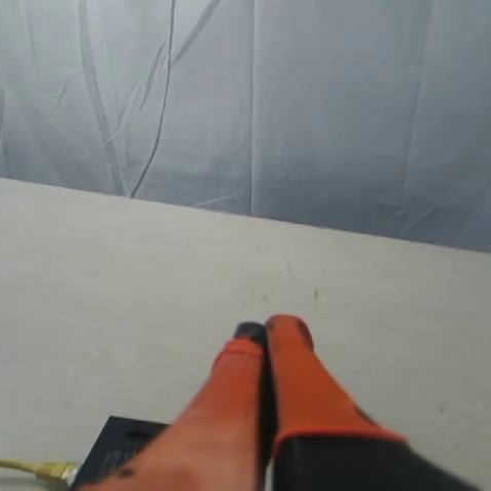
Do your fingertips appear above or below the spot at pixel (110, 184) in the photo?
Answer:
below
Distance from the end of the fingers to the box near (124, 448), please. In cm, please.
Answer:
27 centimetres
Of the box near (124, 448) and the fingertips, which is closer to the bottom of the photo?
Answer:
the box near (124, 448)
